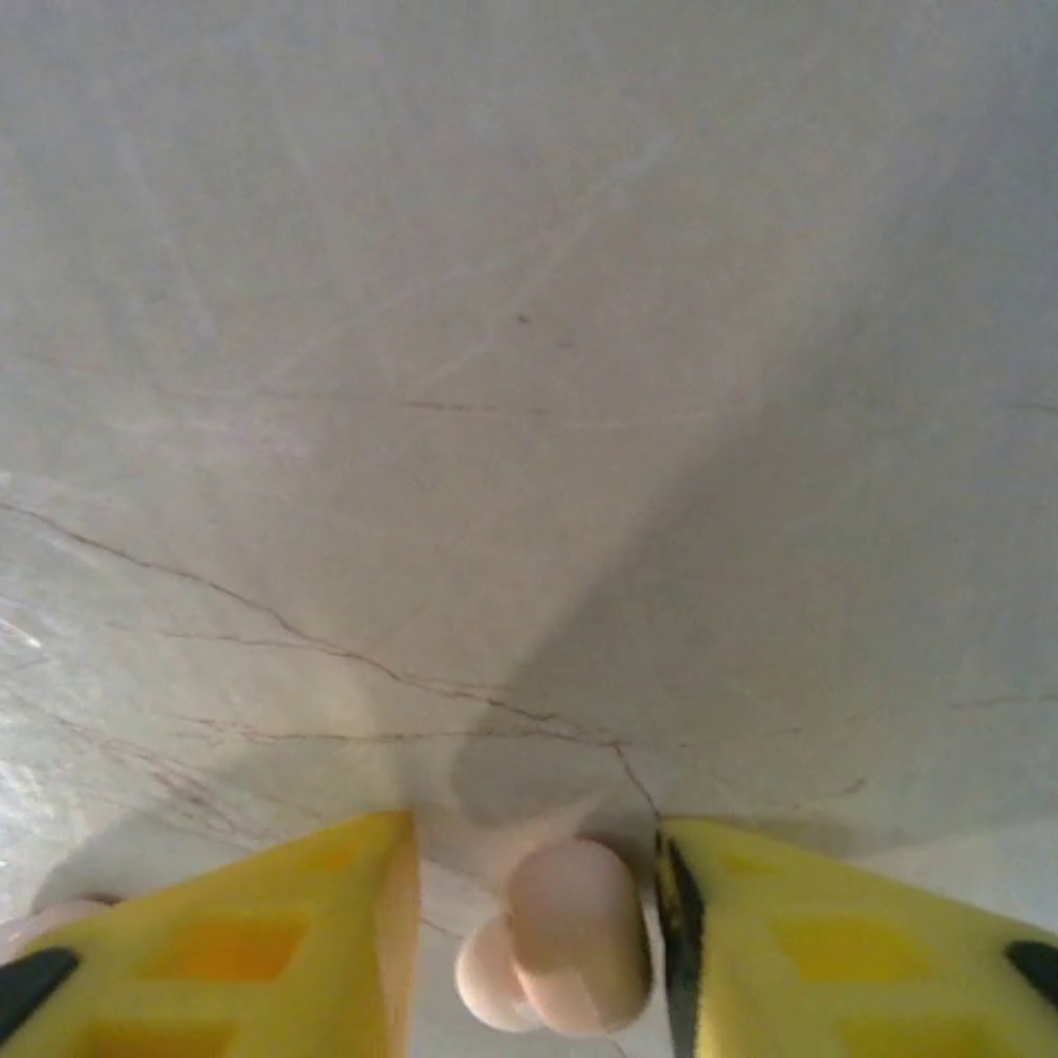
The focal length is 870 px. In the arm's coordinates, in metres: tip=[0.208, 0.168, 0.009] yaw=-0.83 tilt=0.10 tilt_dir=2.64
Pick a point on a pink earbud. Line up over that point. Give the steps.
Pink earbud: at (576, 937)
Going straight down, the gripper lands at: (539, 858)
Gap right in the image ~ 0.004 m
Gap up in the image ~ 0.000 m
Image right, in the arm's axes = (cos(yaw), sin(yaw)) = (cos(-0.83), sin(-0.83)) = (0.675, -0.738)
Image up, in the arm's axes = (-sin(yaw), cos(yaw)) = (0.738, 0.675)
Move = gap right * image right + gap up * image up = 0.004 * (0.675, -0.738) + 0.000 * (0.738, 0.675) = (0.003, -0.003) m
Target = tip + move = (0.208, 0.168) + (0.003, -0.003) = (0.211, 0.165) m
Length of the move = sqrt(0.003**2 + (-0.003)**2) = 0.004 m
Lined up to begin with (within 0.02 m)? 0.004 < 0.02, so yes
